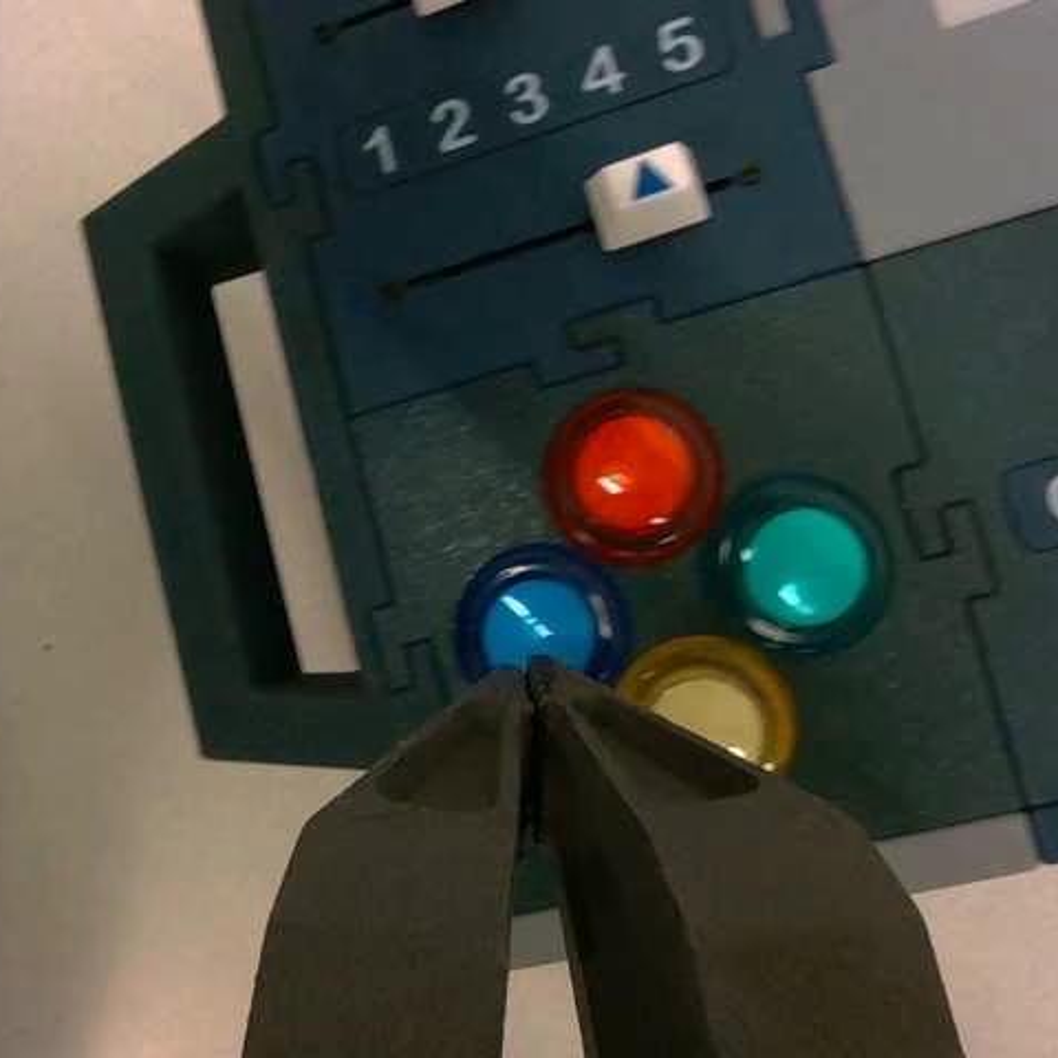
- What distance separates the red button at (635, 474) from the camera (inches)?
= 6.4
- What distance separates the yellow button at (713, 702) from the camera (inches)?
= 6.3
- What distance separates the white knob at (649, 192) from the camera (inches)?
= 6.3
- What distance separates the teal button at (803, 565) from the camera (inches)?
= 6.2
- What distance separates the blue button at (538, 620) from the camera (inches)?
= 6.5
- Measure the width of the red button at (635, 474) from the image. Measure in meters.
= 0.032
